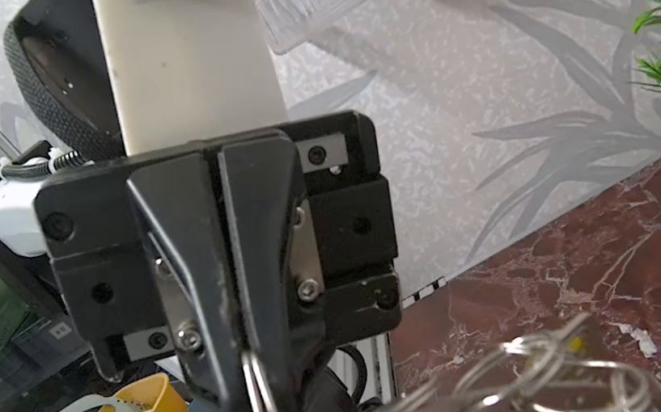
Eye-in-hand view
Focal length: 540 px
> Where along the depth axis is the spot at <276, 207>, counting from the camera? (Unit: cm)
Looks like 13.4 cm.
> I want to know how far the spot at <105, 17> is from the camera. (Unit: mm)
Somewhere near 147 mm.
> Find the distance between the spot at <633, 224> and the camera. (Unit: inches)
It's about 22.3 in away.
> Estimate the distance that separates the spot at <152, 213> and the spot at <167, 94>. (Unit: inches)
I'd say 1.7 in.
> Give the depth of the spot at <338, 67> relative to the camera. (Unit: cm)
Roughly 67.9 cm from the viewpoint.
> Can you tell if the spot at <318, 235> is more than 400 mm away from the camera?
Nope.
